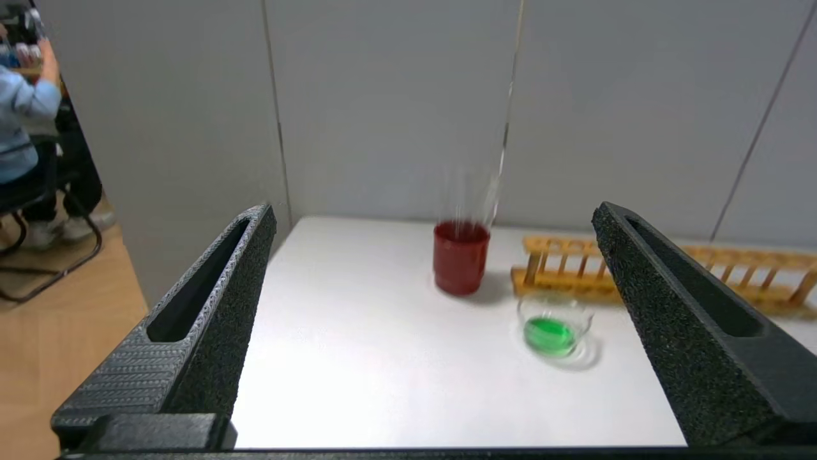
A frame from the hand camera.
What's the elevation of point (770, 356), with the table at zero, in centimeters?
32.3 centimetres

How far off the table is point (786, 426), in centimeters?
32.0 centimetres

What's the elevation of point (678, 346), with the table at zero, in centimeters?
31.4 centimetres

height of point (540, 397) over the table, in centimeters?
0.0 centimetres

